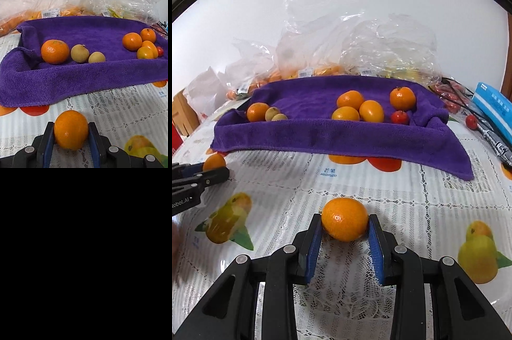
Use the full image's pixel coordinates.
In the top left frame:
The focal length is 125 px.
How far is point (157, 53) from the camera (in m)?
0.197
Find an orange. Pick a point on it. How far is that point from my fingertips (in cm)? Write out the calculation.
Where the fingertips would meet: pixel (70, 126), depth ≈ 13.1 cm
Orange: pixel (70, 130), depth ≈ 9.8 cm
Ahead = object depth − fingertip depth = 9.8 − 13.1 = -3.3 cm
Right of the fingertips ≈ 0.0 cm
Down from the fingertips ≈ -0.6 cm
Straight-line distance = √(ahead² + right² + down²) = √((-3.3)² + 0.0² + (-0.6)²) = 3.4 cm
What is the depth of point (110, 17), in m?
0.279
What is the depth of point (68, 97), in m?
0.154
